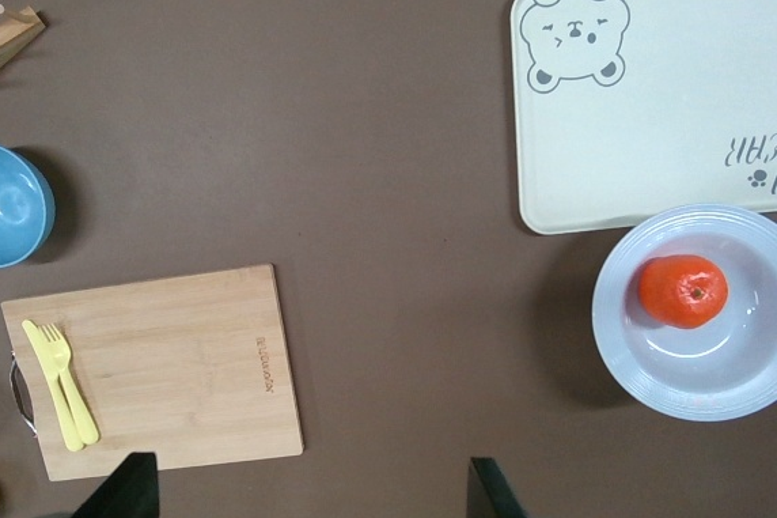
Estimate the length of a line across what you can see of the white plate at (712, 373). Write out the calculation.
Actual size: about 24.6 cm
Opposite edges: (684, 207), (684, 418)
Size in the image = 418 - 207 = 211 px
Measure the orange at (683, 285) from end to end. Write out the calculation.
Actual size: about 7.9 cm
Opposite edges: (683, 254), (683, 328)
Size in the image = 328 - 254 = 74 px
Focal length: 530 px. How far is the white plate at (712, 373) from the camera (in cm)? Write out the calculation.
Depth = focal length * actual size / size in the image = 530 * 24.6 / 211 = 61.8 cm
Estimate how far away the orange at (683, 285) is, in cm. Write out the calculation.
Depth = focal length * actual size / size in the image = 530 * 7.9 / 74 = 56.6 cm
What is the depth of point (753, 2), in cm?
54.8
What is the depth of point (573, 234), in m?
0.60
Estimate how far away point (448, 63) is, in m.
0.57
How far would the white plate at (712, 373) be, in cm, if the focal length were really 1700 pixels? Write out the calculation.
Depth = focal length * actual size / size in the image = 1700 * 24.6 / 211 = 198.2 cm
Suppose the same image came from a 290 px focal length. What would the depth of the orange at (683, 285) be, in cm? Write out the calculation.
Depth = focal length * actual size / size in the image = 290 * 7.9 / 74 = 31.0 cm
